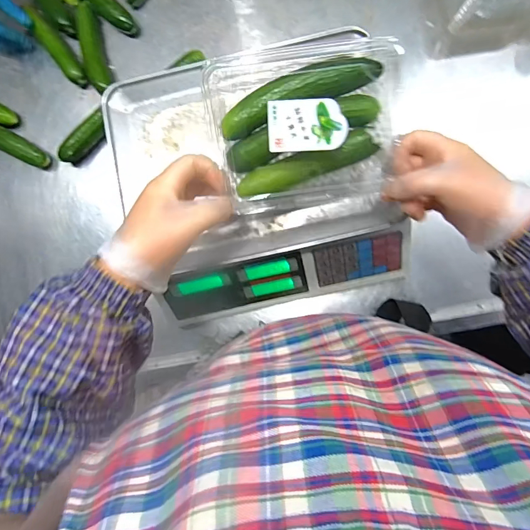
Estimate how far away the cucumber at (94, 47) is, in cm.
57.8
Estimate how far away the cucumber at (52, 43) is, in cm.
58.6
